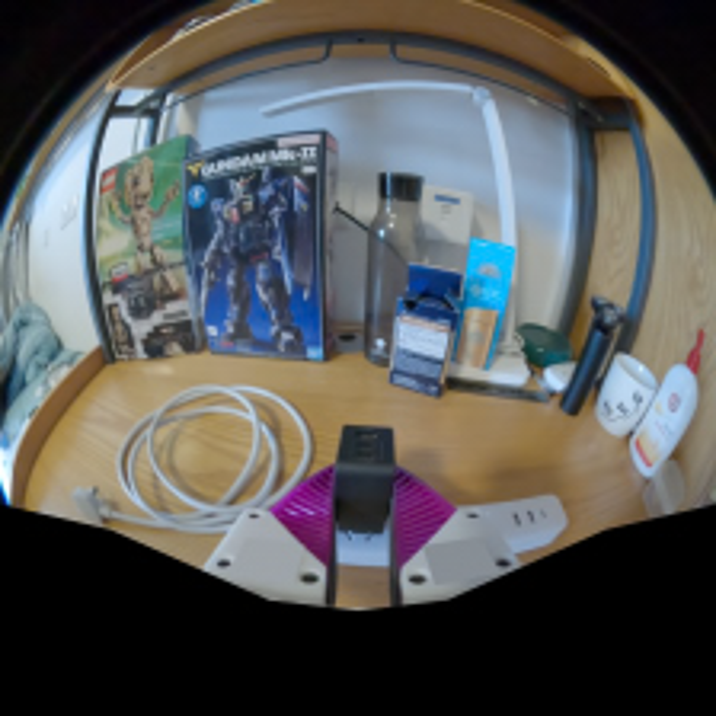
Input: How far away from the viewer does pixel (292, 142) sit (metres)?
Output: Close to 0.229 metres.
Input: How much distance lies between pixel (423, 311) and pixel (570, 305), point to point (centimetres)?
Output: Around 38.9 centimetres.
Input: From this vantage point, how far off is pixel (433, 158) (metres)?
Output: Estimated at 0.370 metres.
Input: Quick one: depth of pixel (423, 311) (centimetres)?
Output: Around 28.7 centimetres.
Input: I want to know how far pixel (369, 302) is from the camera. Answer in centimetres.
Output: Maybe 35.4 centimetres.
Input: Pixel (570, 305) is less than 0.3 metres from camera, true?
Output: no
